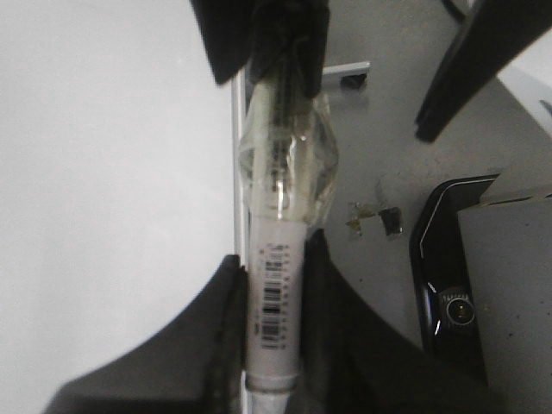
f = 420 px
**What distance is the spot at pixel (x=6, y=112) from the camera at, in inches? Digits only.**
11.2

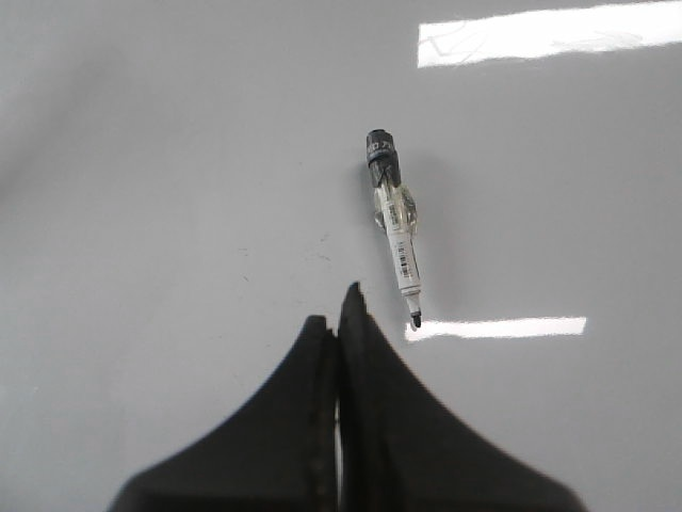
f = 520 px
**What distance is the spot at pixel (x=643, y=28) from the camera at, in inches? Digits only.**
15.7

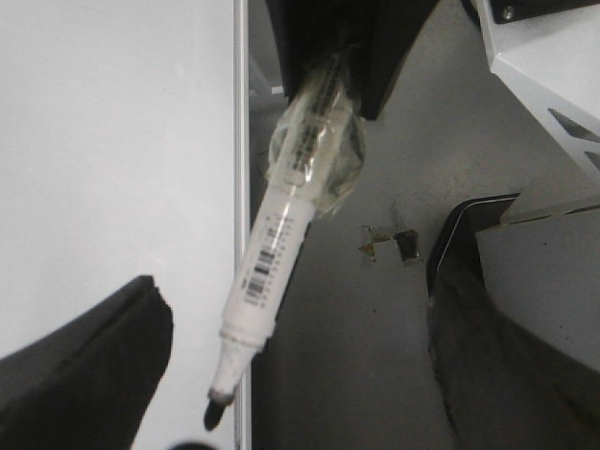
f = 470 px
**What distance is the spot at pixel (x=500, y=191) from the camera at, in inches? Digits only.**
40.9

